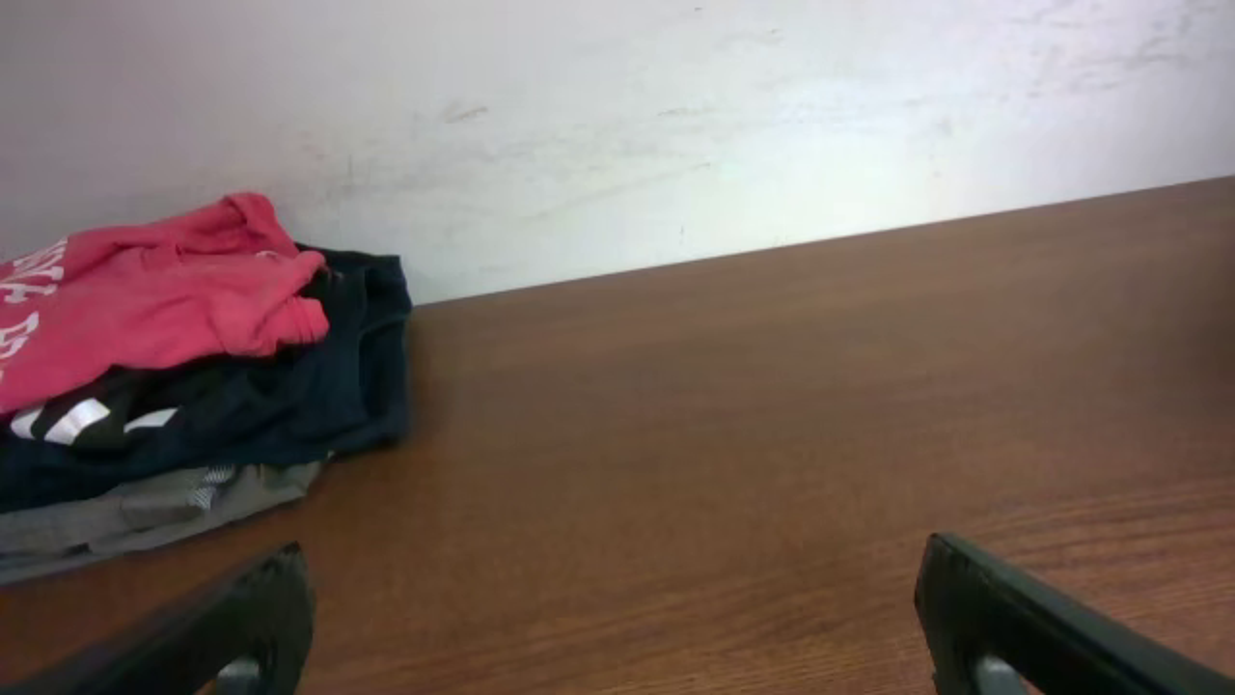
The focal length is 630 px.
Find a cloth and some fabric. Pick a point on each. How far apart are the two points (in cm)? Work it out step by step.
Cloth: at (168, 508), depth ≈ 35.0 cm
Fabric: at (301, 404), depth ≈ 37.4 cm
Difference in the image plane ≈ 8.6 cm
Depth difference = 37.4 − 35.0 = 2.4 cm
Total distance = √(difference in the image plane² + depth difference²) = √(8.6² + 2.4²) = 8.9 cm
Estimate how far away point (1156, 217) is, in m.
0.60
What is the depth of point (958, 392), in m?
0.40
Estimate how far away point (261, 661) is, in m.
0.08
